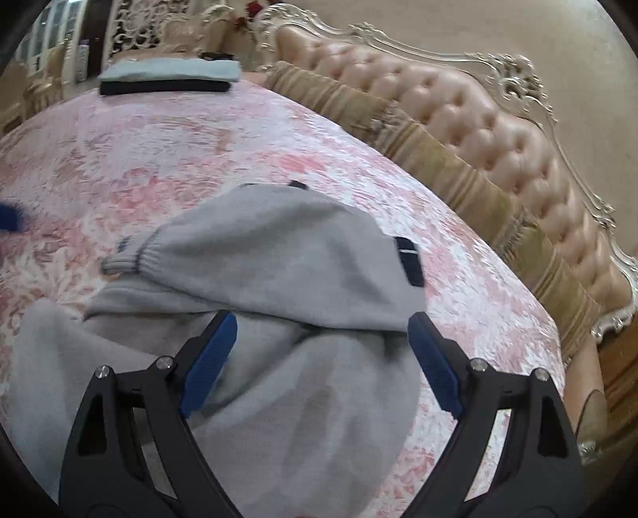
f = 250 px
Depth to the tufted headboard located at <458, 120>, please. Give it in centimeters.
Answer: 66.7
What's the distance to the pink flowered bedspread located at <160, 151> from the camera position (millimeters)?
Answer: 261
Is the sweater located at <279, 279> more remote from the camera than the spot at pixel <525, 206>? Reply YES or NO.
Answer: NO.
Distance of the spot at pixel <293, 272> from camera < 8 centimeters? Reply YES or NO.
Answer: NO.
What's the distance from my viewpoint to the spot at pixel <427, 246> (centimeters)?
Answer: 32.3
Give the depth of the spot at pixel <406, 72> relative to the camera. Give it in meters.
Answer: 0.725
